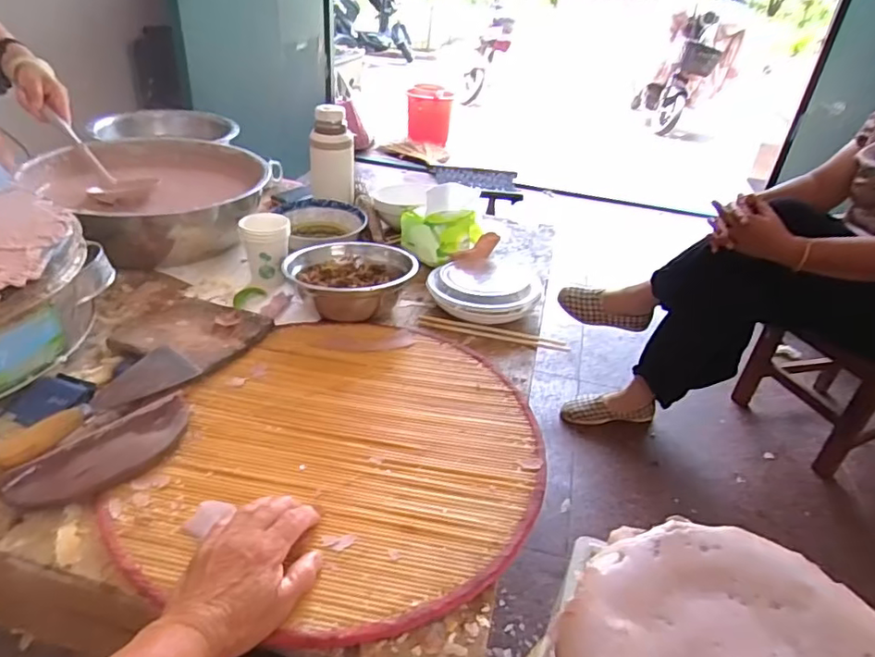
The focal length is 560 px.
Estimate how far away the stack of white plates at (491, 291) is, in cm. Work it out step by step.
Edges: (427, 291), (543, 291)
Actual size: about 17.4 cm
Apparent size = 543 - 427 = 116 px
Distance from the camera = focal length * actual size / apparent size = 560 * 17.4 / 116 = 84.0 cm
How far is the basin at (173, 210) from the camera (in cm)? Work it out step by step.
Edges: (15, 175), (279, 175)
Actual size: about 45.7 cm
Apparent size = 279 - 15 = 264 px
Distance from the camera = focal length * actual size / apparent size = 560 * 45.7 / 264 = 96.9 cm
